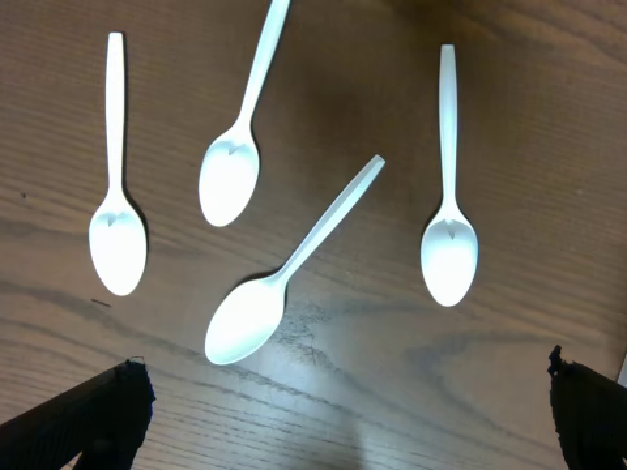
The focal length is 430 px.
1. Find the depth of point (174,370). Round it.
Approximately 0.29 m.
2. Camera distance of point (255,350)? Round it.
Depth: 0.29 m.
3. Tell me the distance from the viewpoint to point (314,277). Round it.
It's roughly 0.28 m from the lens.
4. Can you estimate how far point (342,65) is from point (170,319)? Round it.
~0.20 m
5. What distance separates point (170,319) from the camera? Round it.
It's 0.29 m away.
